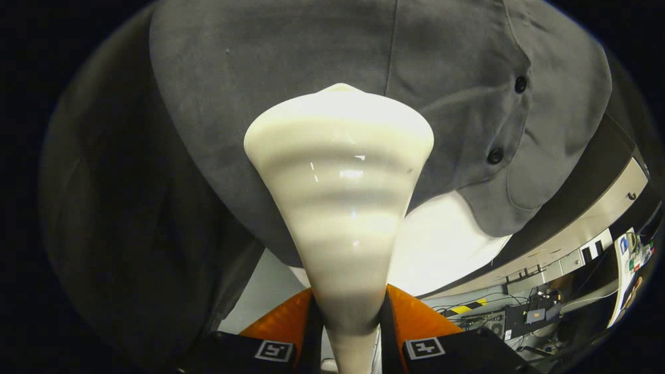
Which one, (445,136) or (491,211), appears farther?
(491,211)

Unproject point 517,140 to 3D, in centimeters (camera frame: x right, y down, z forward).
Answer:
(15.4, -5.0, 13.0)

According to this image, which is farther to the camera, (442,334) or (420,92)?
(420,92)

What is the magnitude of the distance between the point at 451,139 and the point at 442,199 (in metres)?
0.07

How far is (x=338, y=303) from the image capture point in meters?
0.10

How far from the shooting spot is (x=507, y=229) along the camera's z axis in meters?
0.18

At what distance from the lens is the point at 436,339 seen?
0.06m

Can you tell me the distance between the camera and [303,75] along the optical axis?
107mm

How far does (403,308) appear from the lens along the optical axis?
9.8cm

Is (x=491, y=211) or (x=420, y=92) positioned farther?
(x=491, y=211)

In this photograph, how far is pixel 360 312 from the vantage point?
99 mm

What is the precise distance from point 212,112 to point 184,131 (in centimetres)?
3.0

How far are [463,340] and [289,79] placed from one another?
0.552 ft

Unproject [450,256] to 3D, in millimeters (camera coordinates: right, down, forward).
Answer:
(146, 98, 228)

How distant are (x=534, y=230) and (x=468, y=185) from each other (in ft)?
0.77

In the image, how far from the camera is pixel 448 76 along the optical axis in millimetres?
102

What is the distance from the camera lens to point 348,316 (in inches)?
3.89
